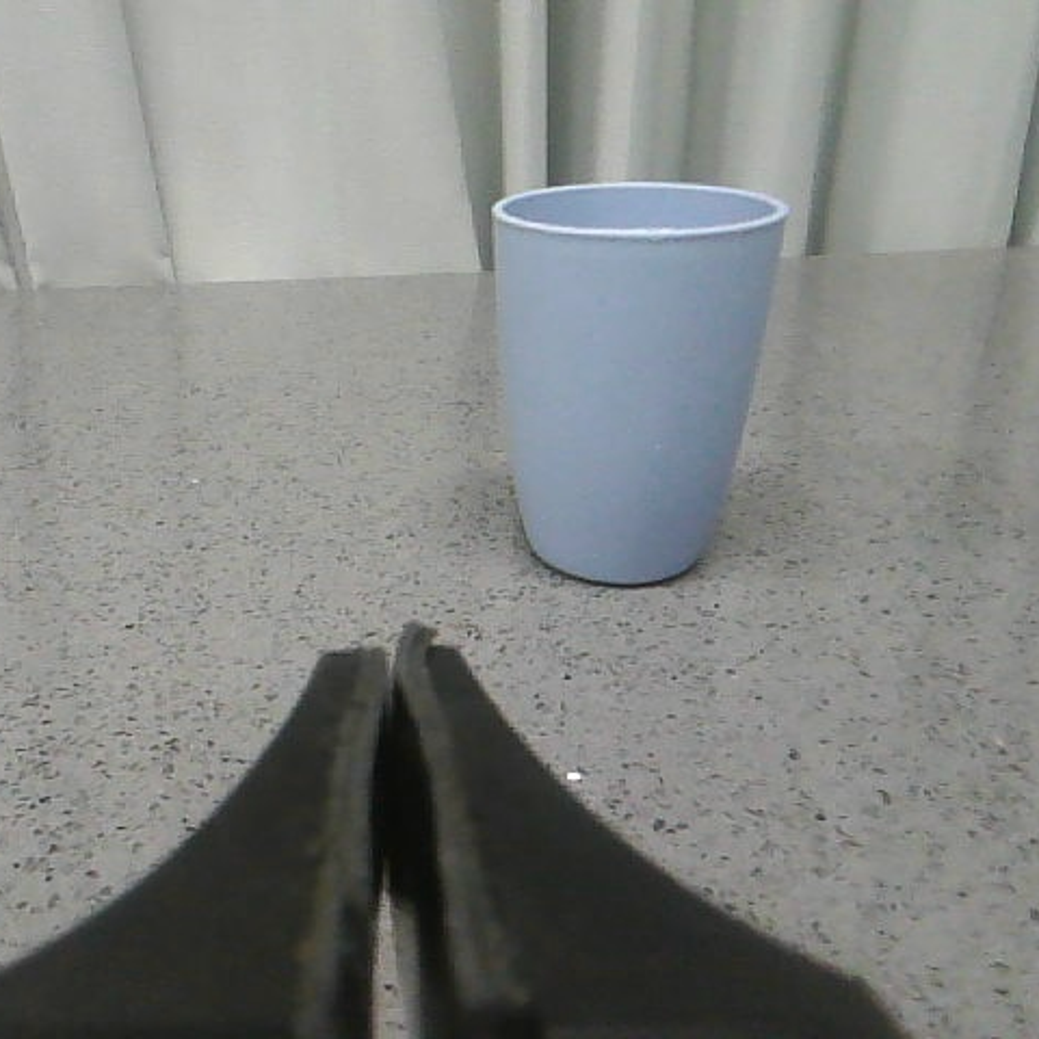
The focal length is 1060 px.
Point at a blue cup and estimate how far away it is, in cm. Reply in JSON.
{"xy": [633, 286], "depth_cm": 26.0}
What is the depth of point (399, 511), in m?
0.36
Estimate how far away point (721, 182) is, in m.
0.70
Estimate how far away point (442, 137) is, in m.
0.65
